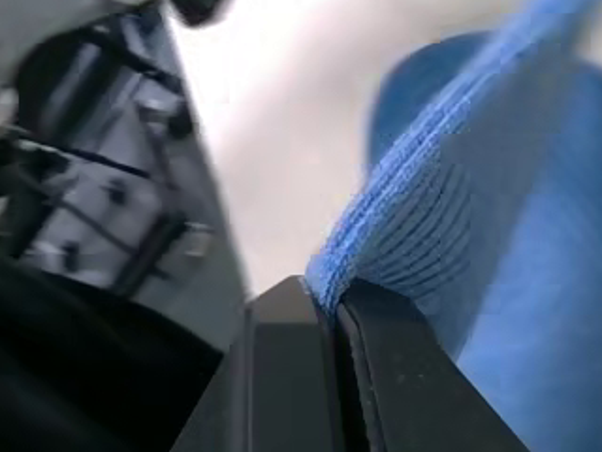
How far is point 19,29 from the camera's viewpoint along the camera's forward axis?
0.867ft

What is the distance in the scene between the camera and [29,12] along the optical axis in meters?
0.26

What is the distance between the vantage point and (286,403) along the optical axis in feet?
0.21

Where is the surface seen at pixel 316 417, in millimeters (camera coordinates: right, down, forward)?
(1, 16, 63)

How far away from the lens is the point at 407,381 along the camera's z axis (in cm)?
6.7

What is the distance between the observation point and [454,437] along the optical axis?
6.3 cm

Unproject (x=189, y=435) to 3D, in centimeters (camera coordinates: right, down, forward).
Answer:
(-1.0, 1.9, 6.6)

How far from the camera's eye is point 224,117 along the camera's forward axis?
39.6 cm

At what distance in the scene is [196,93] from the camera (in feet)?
1.43

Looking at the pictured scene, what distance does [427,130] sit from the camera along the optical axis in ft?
0.31

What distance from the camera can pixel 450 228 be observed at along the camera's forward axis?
0.10 metres

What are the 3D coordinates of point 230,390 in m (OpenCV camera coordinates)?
(-0.007, 0.015, 0.068)

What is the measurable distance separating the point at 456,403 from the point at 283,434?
1.6 cm
